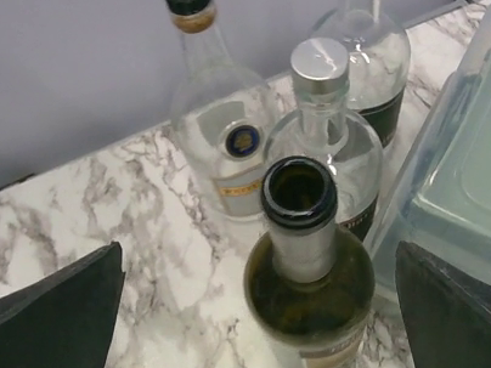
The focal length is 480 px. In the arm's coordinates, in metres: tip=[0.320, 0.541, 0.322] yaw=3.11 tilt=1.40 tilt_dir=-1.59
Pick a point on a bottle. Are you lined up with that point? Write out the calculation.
Bottle: pixel (309, 269)
Where the gripper would land if lowered straight down: (283, 346)
Error right in the picture ≈ 0.016 m
Error up in the picture ≈ 0.020 m
Picture right, in the arm's axes = (cos(yaw), sin(yaw)) = (cos(3.11), sin(3.11)) = (-1.000, 0.032)
Picture up, in the arm's axes = (-sin(yaw), cos(yaw)) = (-0.032, -1.000)
Move = error right · picture right + error up · picture up = 0.016 · (-1.000, 0.032) + 0.020 · (-0.032, -1.000) = (-0.017, -0.019) m
Goal = tip + move = (0.320, 0.541) + (-0.017, -0.019) = (0.303, 0.522) m
Distance to move = √((-0.017)² + (-0.019)²) = 0.025 m
Lined up (within 0.02 m)? 0.025 ≥ 0.02, so no
